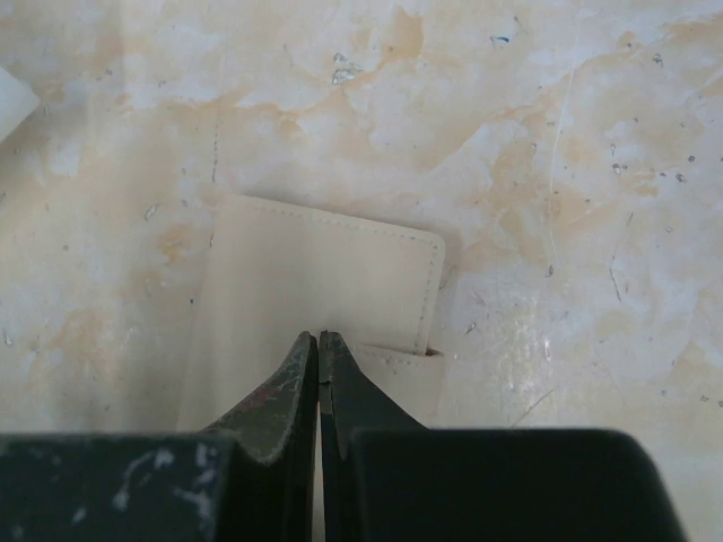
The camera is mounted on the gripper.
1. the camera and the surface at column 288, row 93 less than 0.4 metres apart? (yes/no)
Yes.
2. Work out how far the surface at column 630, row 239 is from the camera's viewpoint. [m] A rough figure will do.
0.17 metres.
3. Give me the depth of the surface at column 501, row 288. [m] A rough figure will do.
0.17 metres.
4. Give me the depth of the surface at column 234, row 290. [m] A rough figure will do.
0.17 metres.
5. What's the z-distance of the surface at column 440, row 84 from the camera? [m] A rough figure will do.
0.18 metres.
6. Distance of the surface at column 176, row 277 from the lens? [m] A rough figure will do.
0.17 metres.
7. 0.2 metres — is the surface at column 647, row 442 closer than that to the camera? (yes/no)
Yes.
